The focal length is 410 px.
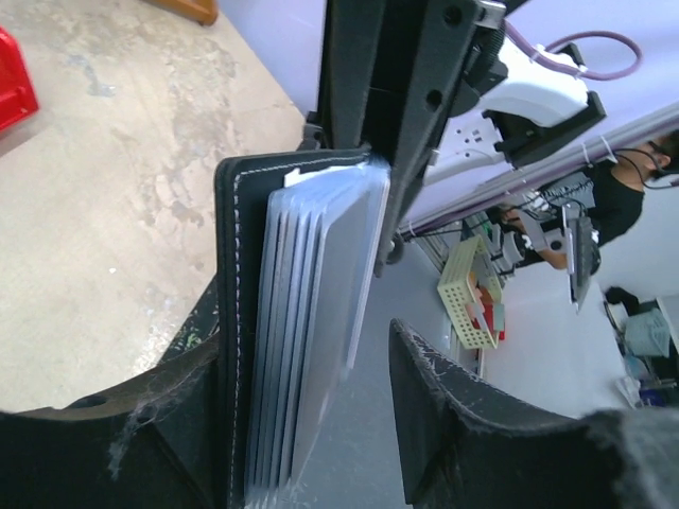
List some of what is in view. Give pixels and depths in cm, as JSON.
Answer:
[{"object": "card holder", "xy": [229, 318], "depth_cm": 8.6}, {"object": "credit cards", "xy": [318, 318], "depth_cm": 9.7}, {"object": "table", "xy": [107, 158], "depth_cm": 47.0}]

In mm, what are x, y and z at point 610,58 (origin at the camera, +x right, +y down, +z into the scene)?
(439, -330, 674)

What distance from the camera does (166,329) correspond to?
1.509 ft

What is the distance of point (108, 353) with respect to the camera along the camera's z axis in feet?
1.327

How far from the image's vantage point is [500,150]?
1.677ft

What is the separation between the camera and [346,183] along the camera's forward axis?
11.5 cm

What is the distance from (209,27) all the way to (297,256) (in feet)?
2.482

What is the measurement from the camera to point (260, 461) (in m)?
0.101

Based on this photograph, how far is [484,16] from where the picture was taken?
7.13 inches

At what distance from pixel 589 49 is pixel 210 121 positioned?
62.4 centimetres

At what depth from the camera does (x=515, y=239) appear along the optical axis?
4.870ft

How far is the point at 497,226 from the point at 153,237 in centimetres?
134.1

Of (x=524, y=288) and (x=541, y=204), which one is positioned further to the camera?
(x=524, y=288)

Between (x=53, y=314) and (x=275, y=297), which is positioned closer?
(x=275, y=297)

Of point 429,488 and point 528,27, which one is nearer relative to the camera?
point 429,488

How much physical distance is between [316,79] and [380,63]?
695 mm

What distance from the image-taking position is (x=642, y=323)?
2.662 m

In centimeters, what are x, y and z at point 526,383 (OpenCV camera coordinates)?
(119.5, 82.3, 269.4)
